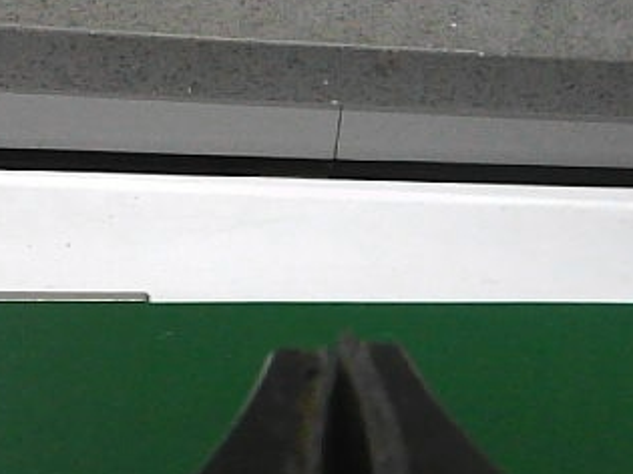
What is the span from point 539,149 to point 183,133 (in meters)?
0.222

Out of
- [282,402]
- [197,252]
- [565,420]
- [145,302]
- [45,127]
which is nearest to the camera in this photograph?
[282,402]

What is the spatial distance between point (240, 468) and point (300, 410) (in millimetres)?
14

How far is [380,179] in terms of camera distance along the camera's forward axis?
0.617 metres

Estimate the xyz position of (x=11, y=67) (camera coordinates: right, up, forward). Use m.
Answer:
(-0.170, 0.095, 0.548)

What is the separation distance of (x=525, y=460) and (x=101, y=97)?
1.063ft

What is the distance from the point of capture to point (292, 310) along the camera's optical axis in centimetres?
42.1

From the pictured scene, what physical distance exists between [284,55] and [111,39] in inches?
3.76

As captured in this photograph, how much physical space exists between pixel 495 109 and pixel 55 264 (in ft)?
0.877

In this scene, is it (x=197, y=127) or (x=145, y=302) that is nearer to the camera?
(x=145, y=302)

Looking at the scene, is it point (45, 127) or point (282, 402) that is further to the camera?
point (45, 127)

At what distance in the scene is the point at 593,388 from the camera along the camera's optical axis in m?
0.400

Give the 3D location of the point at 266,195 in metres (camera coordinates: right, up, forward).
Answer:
(-0.030, 0.025, 0.592)

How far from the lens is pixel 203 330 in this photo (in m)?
0.408

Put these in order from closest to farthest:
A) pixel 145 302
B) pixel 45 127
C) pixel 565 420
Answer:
pixel 565 420 → pixel 145 302 → pixel 45 127

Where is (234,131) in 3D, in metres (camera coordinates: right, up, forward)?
(-0.050, 0.064, 0.594)

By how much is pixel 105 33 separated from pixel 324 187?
0.160 meters

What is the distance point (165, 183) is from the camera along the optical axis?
0.594 meters

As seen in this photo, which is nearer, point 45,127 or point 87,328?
point 87,328

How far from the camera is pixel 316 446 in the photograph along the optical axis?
96 millimetres

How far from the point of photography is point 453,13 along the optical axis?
1.940 ft

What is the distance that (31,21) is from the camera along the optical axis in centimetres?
53.8

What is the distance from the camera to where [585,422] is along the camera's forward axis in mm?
386
